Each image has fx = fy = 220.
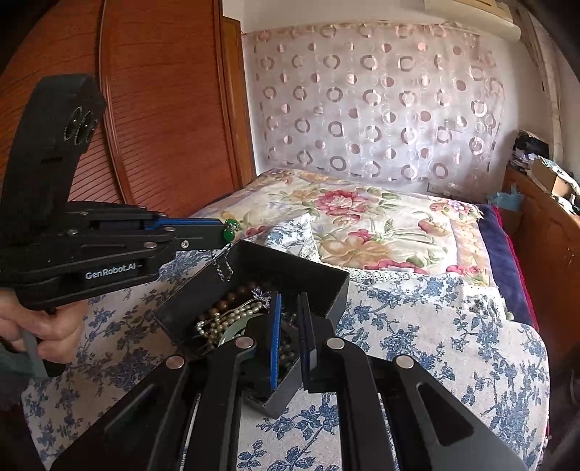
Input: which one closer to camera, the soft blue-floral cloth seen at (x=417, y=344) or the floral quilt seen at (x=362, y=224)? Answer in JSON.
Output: {"value": "soft blue-floral cloth"}
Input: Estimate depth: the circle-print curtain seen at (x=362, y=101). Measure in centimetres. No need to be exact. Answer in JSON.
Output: {"value_cm": 151}
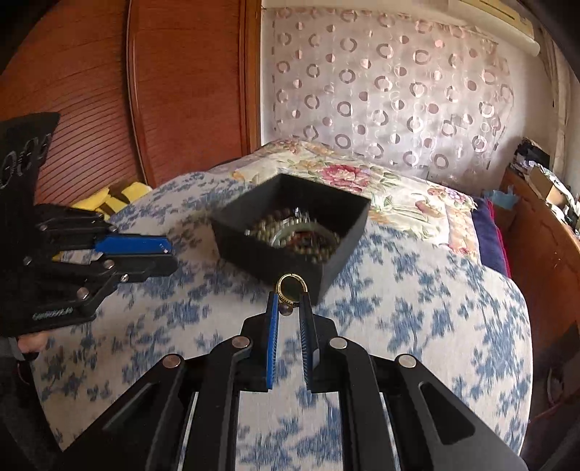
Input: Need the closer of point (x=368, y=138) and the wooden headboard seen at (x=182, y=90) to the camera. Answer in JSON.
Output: {"value": "wooden headboard seen at (x=182, y=90)"}
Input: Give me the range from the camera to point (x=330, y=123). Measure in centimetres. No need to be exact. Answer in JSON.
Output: {"value_cm": 187}
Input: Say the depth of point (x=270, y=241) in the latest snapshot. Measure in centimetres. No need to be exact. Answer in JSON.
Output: {"value_cm": 23}
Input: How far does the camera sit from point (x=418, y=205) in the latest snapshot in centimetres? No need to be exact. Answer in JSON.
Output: {"value_cm": 92}
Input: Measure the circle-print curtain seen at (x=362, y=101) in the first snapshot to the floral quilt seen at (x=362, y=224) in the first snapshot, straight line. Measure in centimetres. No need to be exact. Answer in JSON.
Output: {"value_cm": 131}
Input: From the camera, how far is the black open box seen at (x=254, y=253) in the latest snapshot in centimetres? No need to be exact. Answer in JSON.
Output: {"value_cm": 20}
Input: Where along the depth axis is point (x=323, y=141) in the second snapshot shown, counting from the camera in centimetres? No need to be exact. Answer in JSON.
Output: {"value_cm": 201}
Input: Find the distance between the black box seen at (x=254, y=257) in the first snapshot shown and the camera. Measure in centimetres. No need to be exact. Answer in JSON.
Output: {"value_cm": 24}
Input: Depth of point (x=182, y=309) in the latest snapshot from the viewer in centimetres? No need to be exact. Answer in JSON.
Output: {"value_cm": 20}
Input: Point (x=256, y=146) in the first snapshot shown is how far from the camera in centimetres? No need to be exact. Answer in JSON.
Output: {"value_cm": 220}
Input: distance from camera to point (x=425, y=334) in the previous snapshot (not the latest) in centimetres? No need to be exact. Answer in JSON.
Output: {"value_cm": 18}
